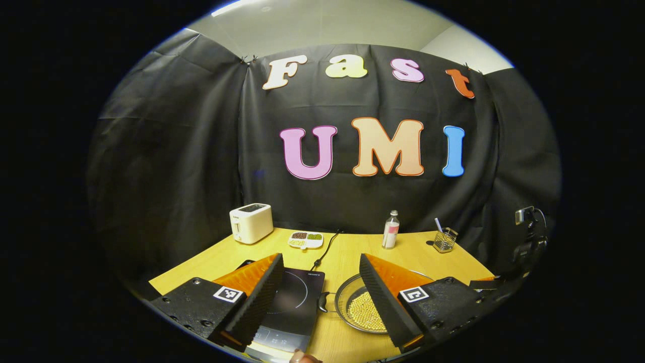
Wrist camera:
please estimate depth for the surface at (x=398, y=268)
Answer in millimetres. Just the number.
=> 108
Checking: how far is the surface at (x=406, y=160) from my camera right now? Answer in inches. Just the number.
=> 26
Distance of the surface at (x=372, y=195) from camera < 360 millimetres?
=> Nope
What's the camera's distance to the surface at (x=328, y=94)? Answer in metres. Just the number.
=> 0.69
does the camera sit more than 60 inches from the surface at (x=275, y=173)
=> Nope
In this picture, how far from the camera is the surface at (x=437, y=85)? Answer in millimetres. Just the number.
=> 527
